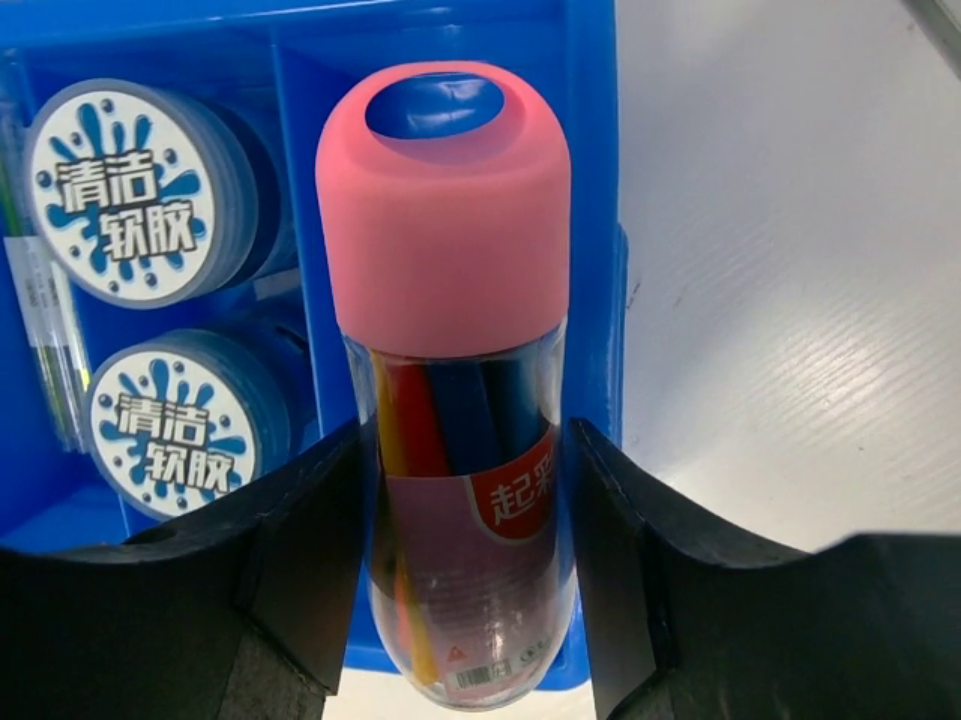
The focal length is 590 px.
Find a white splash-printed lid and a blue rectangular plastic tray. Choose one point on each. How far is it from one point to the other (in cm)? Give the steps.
White splash-printed lid: pixel (141, 186), depth ≈ 16.4 cm
Blue rectangular plastic tray: pixel (278, 56), depth ≈ 16.1 cm
Gap in the image plane ≈ 5.3 cm
Depth gap = 16.4 − 16.1 = 0.3 cm
Distance = √(gap in the image plane² + depth gap²) = √(5.3² + 0.3²) = 5.3 cm
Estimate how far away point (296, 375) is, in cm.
20.1
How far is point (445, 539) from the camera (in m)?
0.12
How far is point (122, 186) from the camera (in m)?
0.16
